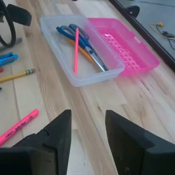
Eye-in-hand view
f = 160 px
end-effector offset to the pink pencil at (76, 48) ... Left 0.6 centimetres, then up 1.3 centimetres, then forward 28.9 centimetres.
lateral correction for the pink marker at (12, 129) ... Left.
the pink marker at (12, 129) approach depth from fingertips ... 9.9 centimetres.
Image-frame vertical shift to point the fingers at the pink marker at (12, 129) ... Down.
